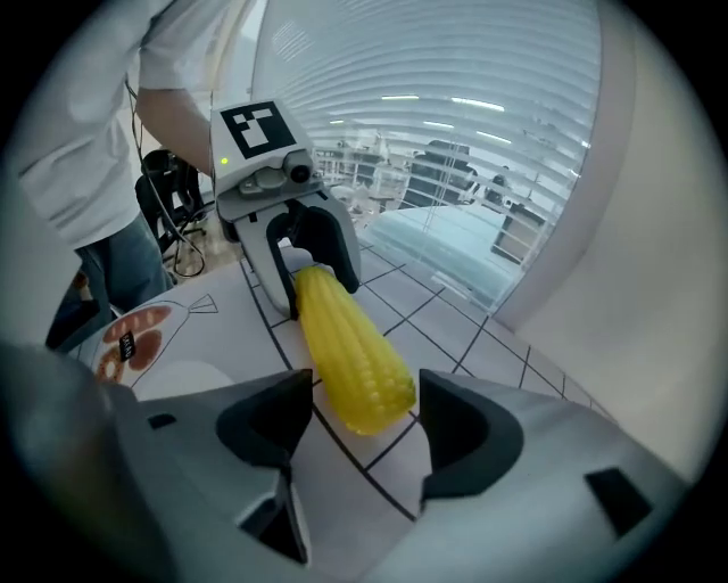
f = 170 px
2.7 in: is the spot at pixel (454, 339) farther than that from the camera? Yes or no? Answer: yes
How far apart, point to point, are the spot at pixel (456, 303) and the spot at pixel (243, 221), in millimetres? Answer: 244 mm
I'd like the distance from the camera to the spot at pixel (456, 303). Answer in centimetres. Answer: 20.3 cm
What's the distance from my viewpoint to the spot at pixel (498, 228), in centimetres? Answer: 19.4 cm
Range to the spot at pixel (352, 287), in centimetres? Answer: 16.8 cm
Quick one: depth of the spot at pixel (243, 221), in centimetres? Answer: 11.9 cm
